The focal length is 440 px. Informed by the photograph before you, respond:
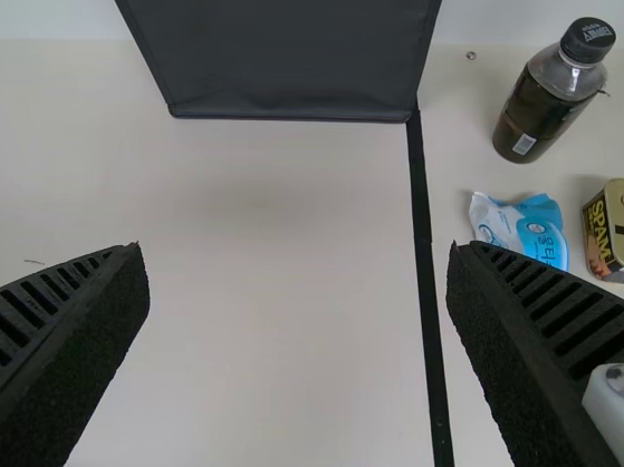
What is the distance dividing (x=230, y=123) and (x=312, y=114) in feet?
0.327

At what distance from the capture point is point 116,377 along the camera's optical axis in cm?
41.7

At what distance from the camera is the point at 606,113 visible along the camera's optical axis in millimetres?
532

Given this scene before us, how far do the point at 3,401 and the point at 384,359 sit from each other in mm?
383

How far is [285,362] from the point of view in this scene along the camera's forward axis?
419 millimetres

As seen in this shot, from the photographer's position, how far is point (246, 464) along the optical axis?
386 millimetres

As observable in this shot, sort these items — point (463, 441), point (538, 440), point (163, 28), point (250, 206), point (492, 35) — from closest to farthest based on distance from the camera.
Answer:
point (538, 440)
point (463, 441)
point (163, 28)
point (250, 206)
point (492, 35)

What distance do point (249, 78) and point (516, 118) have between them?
290 mm

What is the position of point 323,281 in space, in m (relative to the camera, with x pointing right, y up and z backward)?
(0.012, -0.049, -0.451)

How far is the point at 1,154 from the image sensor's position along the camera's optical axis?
20.57 inches

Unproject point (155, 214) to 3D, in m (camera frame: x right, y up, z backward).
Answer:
(-0.171, 0.021, -0.486)

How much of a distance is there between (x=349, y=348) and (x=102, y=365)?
1.153ft

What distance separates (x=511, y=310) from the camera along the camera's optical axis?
83mm

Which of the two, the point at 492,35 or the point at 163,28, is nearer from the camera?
the point at 163,28

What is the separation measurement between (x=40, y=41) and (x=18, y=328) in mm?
663

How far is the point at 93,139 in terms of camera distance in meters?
0.528

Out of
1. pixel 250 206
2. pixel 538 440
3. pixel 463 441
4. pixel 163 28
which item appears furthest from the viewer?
pixel 250 206

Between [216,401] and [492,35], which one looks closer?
[216,401]

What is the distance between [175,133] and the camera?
0.530 m

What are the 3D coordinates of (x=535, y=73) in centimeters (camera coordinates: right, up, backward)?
(21.3, 15.4, -40.5)

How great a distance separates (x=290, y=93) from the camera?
0.499 meters

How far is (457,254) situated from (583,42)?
362 millimetres

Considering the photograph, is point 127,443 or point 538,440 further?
point 127,443
